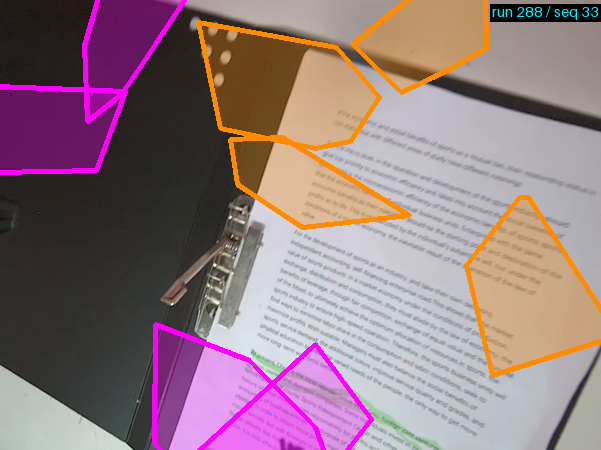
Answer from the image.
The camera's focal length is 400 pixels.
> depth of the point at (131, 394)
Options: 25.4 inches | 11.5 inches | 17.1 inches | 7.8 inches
11.5 inches
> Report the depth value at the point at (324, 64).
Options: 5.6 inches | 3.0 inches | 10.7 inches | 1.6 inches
10.7 inches
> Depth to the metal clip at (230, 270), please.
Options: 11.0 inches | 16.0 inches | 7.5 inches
11.0 inches
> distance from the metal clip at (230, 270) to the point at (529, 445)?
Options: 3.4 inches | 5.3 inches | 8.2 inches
8.2 inches
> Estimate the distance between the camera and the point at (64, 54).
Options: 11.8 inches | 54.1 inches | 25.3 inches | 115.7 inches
11.8 inches
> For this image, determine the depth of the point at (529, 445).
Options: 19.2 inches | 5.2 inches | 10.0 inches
10.0 inches
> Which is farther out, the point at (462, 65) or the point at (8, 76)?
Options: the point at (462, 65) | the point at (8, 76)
the point at (8, 76)
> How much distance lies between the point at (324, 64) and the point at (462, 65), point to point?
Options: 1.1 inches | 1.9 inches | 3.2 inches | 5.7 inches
3.2 inches
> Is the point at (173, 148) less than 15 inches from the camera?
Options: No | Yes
Yes
